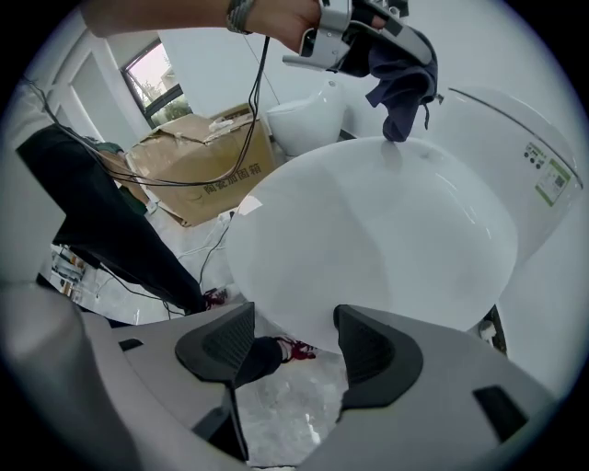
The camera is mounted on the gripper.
Query: Does the spot at pixel column 182, row 222 or the spot at pixel column 355, row 137 sit farther from the camera?
Result: The spot at pixel column 355, row 137
Query: What is the distance between the spot at pixel column 355, row 137 and the spot at pixel column 189, row 171, measured point to point?
Result: 1.316 metres
Query: Say the depth of the spot at pixel column 189, row 171.
Result: 0.554 metres
Query: What's the distance from my viewpoint to the spot at pixel column 315, row 109?
Result: 0.778 metres
